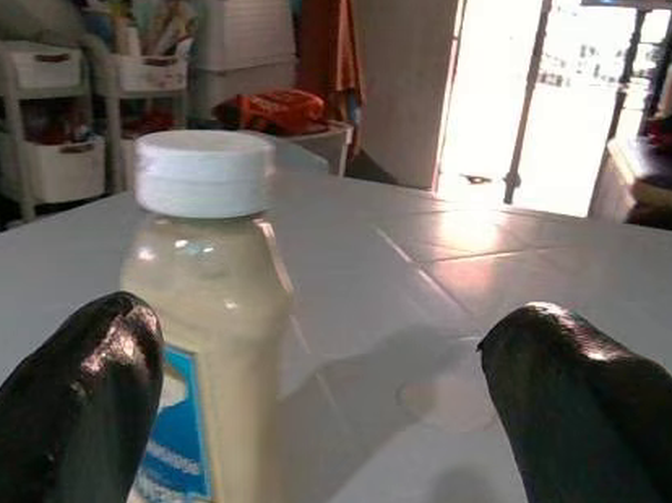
* **the spot at (17, 474) / the spot at (411, 391) distance (meters):** 0.28
* **the spot at (426, 344) ↔ the spot at (341, 463) distance (meters):** 0.12
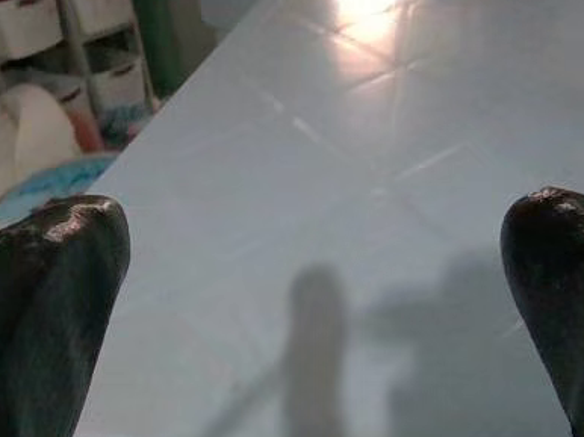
* **the spot at (265, 282) / the spot at (457, 257) distance (meters):** 0.09
* **the spot at (424, 59) ↔ the spot at (3, 203) distance (meters):** 0.81
